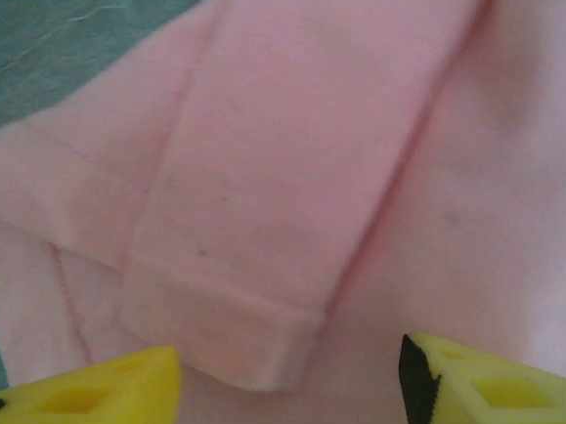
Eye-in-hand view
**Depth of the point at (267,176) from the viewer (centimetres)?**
Close to 11.0 cm.

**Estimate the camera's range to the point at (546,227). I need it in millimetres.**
106 mm.

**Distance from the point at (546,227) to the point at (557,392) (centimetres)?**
Around 5.7 cm.

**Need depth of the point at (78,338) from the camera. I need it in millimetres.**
Roughly 112 mm from the viewpoint.

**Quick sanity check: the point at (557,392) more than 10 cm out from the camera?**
No

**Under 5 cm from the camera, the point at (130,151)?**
No

